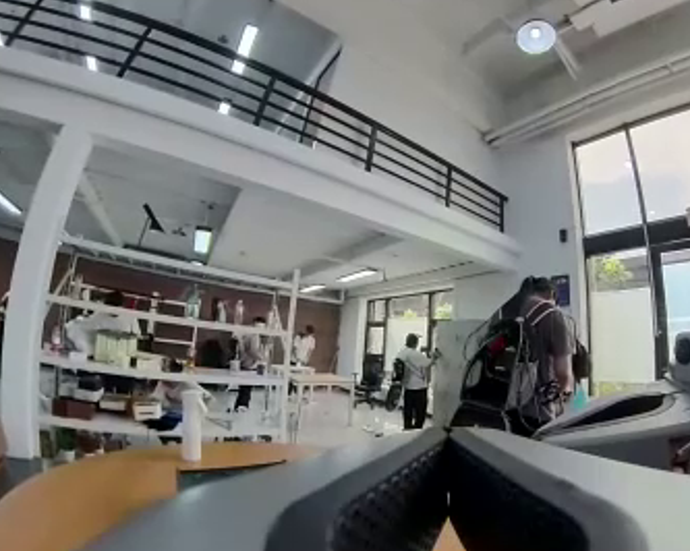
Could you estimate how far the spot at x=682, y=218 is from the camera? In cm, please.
231.6 centimeters.
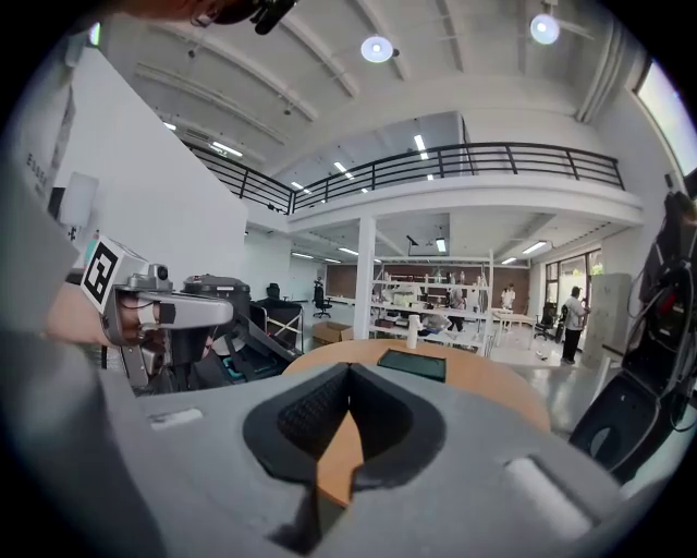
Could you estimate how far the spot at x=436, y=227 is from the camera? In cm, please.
358.6 centimeters.
